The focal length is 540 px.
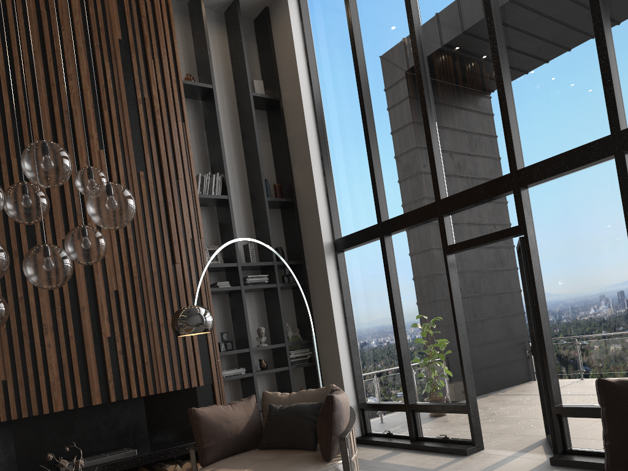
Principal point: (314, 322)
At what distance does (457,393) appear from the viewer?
5518 millimetres

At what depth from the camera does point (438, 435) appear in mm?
5756

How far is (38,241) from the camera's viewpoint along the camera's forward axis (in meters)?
5.00

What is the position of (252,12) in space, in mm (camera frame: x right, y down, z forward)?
(-812, -4129, 7142)

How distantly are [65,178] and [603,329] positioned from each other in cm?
396

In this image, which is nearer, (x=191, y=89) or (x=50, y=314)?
(x=50, y=314)

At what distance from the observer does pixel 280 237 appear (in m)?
7.19

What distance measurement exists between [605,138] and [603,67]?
1.70ft

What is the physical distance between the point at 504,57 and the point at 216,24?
13.2 feet

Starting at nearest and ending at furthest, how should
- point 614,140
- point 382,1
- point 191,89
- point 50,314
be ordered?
point 614,140
point 50,314
point 382,1
point 191,89

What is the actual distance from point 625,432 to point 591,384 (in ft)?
5.75

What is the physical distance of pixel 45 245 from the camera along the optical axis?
2.75 metres

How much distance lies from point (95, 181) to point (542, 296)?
11.9 feet

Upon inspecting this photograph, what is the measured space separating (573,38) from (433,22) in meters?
1.55

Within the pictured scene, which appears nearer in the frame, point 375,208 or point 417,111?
point 417,111

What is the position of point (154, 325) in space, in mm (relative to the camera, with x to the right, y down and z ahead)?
(-1646, 25, 5530)

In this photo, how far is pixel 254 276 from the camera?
6.58 meters

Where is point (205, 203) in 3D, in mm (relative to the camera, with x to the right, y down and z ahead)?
(-1301, -1438, 6453)

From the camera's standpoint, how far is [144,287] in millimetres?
5531

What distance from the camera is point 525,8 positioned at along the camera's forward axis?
454 centimetres

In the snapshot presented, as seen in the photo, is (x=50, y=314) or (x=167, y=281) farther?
(x=167, y=281)

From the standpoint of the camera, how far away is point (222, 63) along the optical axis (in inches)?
274

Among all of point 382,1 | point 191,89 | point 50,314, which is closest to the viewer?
point 50,314
